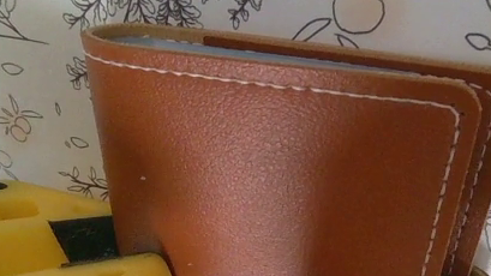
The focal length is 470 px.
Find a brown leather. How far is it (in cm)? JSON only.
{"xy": [316, 181], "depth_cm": 8.1}
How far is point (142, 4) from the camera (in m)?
0.095
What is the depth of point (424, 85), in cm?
6.9
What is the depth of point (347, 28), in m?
0.084
